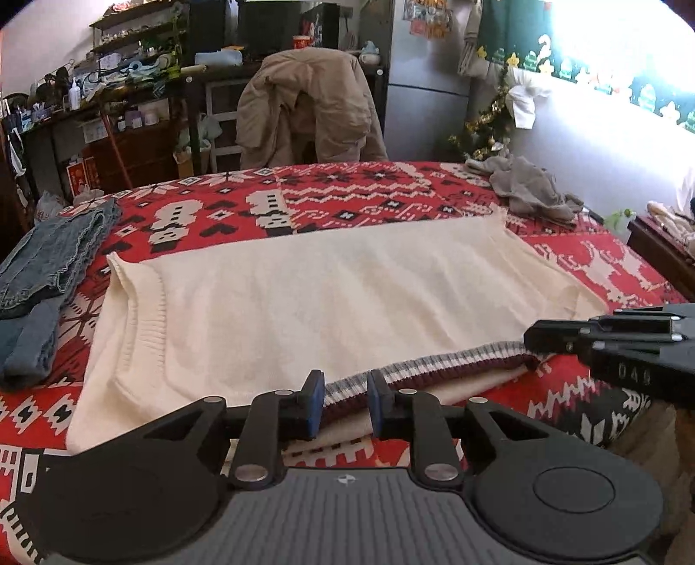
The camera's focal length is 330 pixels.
Between the surface at column 418, row 47 and the surface at column 239, row 181, which is at greater depth? Answer: the surface at column 418, row 47
Could you tell me how far apart the surface at column 239, row 181 and the surface at column 418, row 47 really are? Answer: 1447 millimeters
what is distance of the surface at column 79, row 223 to the camera Answer: 286 millimeters
What's the depth to the surface at column 200, row 194? Answer: 424 millimeters
Is the camera closer to the surface at column 273, row 138 than to the surface at column 612, row 238? Answer: no
Say the depth of the surface at column 193, row 75. Answer: 1084 millimeters
